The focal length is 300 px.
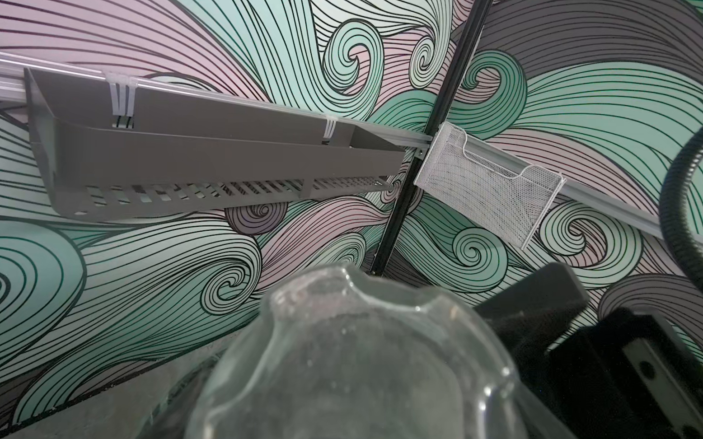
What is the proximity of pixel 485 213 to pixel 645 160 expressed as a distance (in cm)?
27.9

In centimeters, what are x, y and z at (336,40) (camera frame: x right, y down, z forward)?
(-2.3, -25.5, 45.3)

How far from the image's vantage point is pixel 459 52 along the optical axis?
69.3 centimetres

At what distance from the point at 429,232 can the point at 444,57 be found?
0.403 m

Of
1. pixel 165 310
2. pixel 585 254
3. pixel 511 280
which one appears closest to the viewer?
pixel 165 310

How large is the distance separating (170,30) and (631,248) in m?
0.799

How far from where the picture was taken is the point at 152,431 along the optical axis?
0.072 meters

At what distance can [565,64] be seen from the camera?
591mm

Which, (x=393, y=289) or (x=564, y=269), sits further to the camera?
(x=564, y=269)

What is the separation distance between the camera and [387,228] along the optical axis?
877mm

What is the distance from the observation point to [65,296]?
359 millimetres

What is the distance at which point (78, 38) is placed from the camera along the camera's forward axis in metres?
0.260

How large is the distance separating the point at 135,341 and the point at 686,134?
0.935 metres

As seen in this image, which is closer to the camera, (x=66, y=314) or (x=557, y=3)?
(x=66, y=314)

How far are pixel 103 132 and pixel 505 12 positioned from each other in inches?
30.03

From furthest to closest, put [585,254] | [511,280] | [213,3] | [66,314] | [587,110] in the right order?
[511,280] → [585,254] → [587,110] → [66,314] → [213,3]

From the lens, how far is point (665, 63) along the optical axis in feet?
1.667

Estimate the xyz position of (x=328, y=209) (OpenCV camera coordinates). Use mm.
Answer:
(-49, -21, 647)

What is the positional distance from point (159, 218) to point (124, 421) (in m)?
0.250

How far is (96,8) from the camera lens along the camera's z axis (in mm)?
258

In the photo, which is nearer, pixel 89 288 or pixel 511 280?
pixel 89 288

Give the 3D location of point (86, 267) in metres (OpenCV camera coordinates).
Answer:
(-0.314, 0.052, 0.360)

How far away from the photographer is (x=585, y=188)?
588 millimetres
